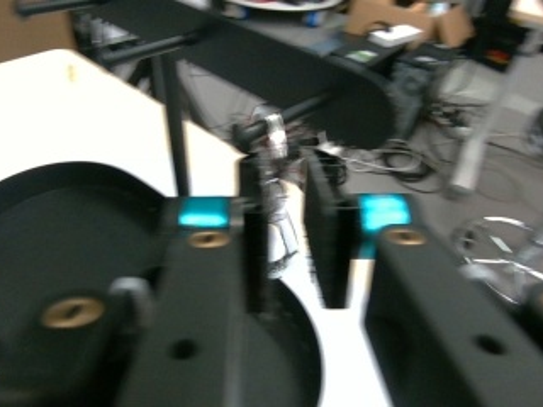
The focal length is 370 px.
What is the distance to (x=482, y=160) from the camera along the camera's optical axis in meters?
1.588

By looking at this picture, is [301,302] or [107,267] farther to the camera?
[107,267]

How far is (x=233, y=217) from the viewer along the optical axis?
84 millimetres

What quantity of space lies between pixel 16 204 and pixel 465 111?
1870mm

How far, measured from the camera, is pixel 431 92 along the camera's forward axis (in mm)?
1538

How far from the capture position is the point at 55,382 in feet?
0.149

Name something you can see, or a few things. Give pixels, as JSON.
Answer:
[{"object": "silvery trinket", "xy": [272, 136]}]

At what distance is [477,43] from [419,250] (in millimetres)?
2751

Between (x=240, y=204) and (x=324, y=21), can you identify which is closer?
(x=240, y=204)

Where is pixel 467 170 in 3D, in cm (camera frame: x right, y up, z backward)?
(73.8, 12.5, -142.0)

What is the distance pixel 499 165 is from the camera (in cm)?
157.4

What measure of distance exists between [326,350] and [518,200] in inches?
57.73

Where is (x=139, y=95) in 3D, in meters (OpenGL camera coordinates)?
(-0.167, 0.137, -0.460)

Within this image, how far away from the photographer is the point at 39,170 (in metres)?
0.305

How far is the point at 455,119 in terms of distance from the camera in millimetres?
1714

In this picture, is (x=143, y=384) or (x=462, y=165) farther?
(x=462, y=165)

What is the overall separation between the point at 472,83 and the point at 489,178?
2.873 feet

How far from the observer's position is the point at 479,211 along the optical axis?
1.345 m
